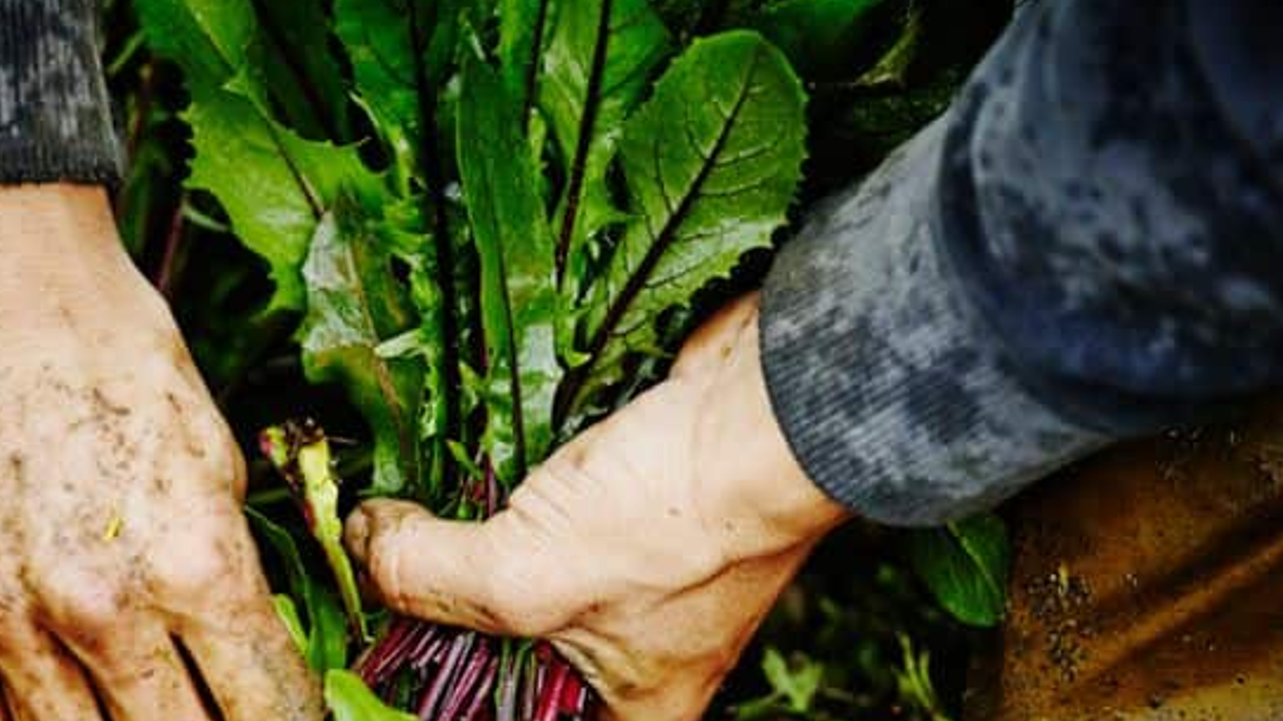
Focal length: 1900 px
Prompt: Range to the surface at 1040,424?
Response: About 450 mm.

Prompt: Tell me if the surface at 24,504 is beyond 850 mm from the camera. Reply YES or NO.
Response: NO.

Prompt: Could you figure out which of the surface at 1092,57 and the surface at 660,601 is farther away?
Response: The surface at 660,601.

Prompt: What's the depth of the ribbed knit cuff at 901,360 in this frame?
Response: About 458 mm.

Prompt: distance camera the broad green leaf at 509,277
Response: About 510 mm.

